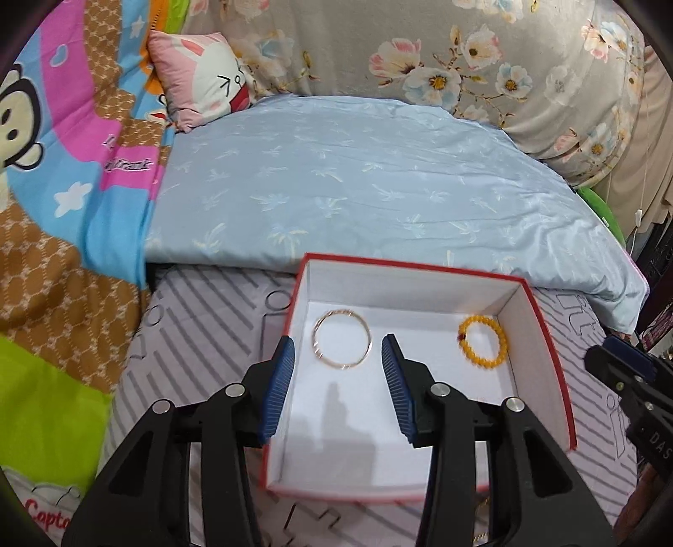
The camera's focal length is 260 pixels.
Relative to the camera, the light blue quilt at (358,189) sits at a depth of 35.7 centimeters.
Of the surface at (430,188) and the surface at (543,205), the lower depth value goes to the surface at (430,188).
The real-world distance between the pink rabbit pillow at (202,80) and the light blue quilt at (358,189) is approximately 58.3 centimeters.
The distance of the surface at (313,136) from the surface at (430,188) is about 28.6 centimeters.
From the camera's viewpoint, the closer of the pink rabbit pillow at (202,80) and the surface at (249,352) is the surface at (249,352).
